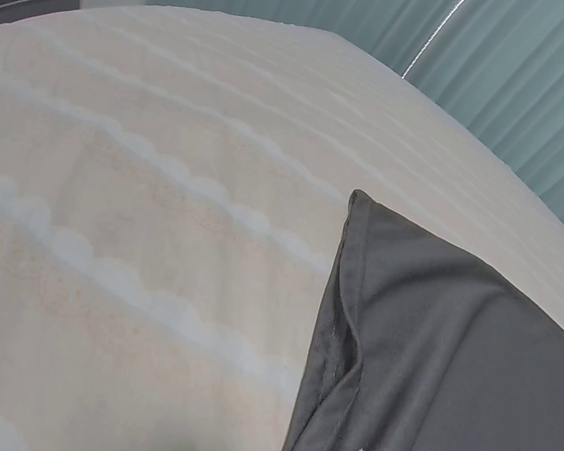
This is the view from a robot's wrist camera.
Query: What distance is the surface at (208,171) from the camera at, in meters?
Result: about 0.202 meters
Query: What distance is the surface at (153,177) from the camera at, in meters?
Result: about 0.180 meters
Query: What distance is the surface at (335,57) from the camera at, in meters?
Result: about 0.759 meters
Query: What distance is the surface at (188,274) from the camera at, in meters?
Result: about 0.142 meters
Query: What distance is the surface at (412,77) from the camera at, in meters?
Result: about 1.382 meters
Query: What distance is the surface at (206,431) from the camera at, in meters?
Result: about 0.094 meters
